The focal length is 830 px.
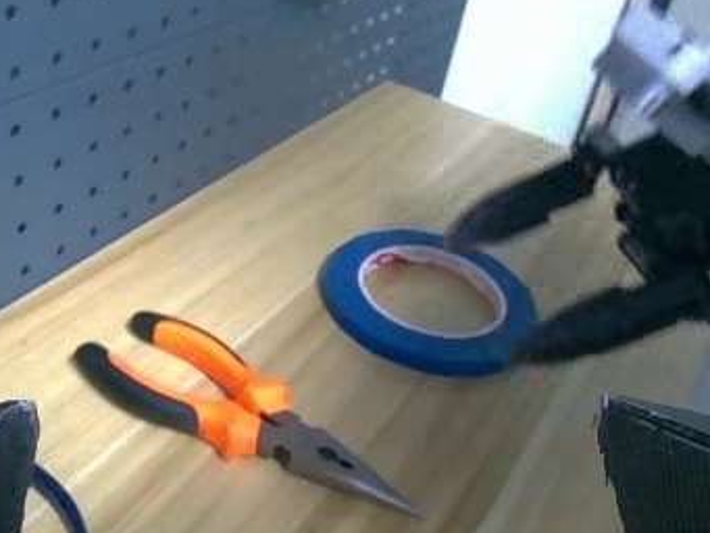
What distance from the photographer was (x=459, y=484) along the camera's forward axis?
35.4 cm

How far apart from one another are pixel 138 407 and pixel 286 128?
319 mm

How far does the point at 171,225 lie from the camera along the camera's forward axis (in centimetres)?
45.8

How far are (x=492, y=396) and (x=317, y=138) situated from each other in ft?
0.82

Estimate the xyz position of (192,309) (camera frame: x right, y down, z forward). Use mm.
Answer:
(-82, 22, 406)

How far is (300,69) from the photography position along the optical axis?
0.61 metres

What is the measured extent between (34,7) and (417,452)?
254 millimetres

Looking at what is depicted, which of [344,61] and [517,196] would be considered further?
[344,61]

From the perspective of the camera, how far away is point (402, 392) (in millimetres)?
394

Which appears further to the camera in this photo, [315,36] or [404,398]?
[315,36]

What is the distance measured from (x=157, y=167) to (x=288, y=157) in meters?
0.10

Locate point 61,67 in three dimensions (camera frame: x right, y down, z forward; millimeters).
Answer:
(-137, -93, 377)

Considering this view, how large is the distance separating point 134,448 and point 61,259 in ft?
0.47

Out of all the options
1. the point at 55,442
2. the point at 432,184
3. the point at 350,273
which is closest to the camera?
the point at 55,442

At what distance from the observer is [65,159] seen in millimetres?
403

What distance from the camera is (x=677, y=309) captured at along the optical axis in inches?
13.88

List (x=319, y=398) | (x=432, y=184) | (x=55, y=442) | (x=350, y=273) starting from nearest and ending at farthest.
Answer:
(x=55, y=442) < (x=319, y=398) < (x=350, y=273) < (x=432, y=184)

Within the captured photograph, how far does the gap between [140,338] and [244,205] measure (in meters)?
0.14

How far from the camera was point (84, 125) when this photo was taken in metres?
0.41

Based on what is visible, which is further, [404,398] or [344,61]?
[344,61]

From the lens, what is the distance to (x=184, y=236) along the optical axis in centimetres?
45.3

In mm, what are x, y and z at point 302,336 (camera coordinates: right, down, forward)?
(-27, 36, 412)

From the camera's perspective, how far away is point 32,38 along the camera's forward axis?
1.152 ft
